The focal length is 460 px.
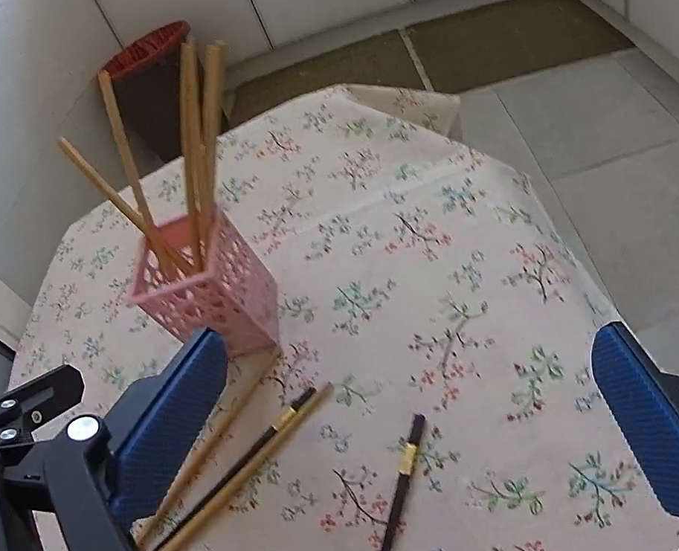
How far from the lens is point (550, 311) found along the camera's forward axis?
0.290 meters

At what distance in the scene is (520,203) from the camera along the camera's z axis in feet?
1.182

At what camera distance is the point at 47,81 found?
0.776m

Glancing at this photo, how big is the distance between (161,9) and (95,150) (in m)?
0.416

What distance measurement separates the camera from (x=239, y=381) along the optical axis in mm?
353

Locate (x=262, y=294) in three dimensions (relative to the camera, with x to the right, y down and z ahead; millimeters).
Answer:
(-61, 16, 362)

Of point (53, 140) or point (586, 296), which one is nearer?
point (586, 296)

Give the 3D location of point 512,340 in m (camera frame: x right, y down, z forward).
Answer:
(0.114, 0.046, 0.291)

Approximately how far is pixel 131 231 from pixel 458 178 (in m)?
0.388

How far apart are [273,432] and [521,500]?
17.1 centimetres

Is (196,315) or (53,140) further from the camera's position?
(53,140)

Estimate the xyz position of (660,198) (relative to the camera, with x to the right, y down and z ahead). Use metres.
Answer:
(0.488, -0.103, 0.570)

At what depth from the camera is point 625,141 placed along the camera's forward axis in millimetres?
652

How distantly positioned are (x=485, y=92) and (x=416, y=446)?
0.789m

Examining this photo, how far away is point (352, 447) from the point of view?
0.292 m

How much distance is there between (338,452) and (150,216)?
21.5cm

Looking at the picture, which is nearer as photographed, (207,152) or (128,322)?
(207,152)

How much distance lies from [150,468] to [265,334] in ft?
0.869

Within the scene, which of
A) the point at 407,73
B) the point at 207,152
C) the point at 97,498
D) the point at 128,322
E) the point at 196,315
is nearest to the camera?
the point at 97,498

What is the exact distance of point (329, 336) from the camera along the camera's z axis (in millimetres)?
347

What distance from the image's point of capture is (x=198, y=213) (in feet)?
1.008

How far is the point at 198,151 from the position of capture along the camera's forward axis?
0.280 m

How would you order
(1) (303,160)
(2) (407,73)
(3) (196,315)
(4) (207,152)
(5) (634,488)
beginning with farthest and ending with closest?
1. (2) (407,73)
2. (1) (303,160)
3. (3) (196,315)
4. (4) (207,152)
5. (5) (634,488)
